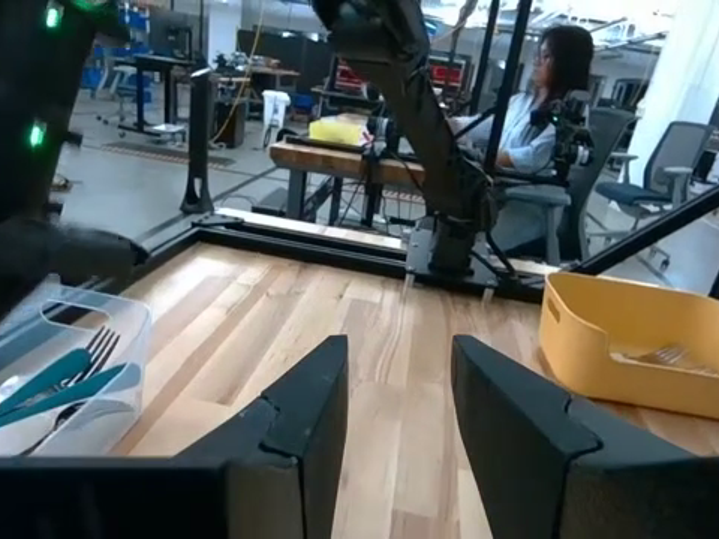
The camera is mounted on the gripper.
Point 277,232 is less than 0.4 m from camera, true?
no

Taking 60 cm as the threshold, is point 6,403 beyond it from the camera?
no

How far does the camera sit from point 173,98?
5.450 m

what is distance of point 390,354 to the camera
0.489 m

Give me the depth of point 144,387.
0.389 m

